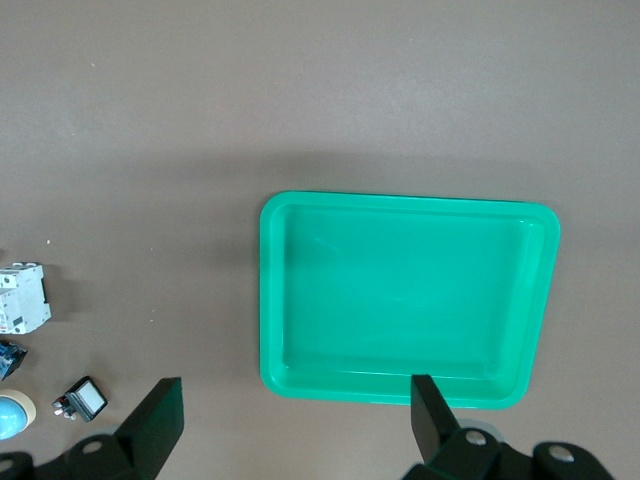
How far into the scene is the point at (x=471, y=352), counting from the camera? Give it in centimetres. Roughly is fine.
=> 49 centimetres
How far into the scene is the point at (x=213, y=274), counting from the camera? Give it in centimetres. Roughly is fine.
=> 48 centimetres
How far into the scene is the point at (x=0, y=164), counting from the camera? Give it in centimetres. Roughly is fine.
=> 45 centimetres
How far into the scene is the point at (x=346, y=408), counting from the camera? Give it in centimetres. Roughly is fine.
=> 52 centimetres
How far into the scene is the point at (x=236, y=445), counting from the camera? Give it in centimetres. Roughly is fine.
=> 55 centimetres
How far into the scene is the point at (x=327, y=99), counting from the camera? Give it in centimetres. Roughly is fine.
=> 42 centimetres
